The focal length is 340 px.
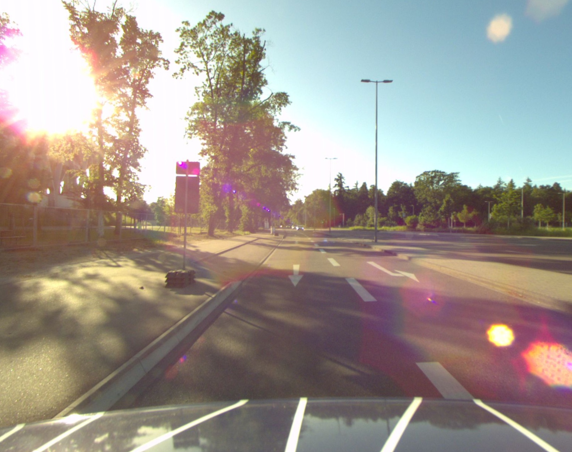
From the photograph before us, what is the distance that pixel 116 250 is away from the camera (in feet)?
56.9

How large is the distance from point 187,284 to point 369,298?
415 cm

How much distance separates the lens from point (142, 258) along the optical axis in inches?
576

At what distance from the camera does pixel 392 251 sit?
1758cm

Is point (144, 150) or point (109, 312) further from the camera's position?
point (144, 150)

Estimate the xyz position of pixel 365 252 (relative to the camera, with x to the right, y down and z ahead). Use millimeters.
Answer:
(4483, 1474, 18578)

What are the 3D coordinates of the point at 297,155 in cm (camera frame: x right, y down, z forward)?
(174, -952, 4603)

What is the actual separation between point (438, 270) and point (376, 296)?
13.0 feet

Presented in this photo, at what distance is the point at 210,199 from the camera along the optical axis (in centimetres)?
3544

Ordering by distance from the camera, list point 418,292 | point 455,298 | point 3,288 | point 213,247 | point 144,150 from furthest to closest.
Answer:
point 144,150 > point 213,247 > point 3,288 > point 418,292 > point 455,298

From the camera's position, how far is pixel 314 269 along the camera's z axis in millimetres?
12745

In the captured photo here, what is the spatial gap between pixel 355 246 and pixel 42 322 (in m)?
20.2

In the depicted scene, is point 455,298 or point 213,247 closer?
point 455,298

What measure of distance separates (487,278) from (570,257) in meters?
8.42

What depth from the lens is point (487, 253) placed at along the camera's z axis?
645 inches

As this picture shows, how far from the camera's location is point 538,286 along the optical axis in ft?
23.8

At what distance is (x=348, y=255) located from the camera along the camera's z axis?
17.2 metres

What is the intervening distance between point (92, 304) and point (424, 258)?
11.9 m

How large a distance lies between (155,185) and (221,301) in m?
23.7

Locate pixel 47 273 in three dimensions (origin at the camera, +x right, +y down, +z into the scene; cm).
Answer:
(-698, 139, 1036)

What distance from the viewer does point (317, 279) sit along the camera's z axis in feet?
34.2

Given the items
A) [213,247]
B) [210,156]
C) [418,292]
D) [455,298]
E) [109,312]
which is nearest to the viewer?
[109,312]

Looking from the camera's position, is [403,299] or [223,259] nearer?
[403,299]
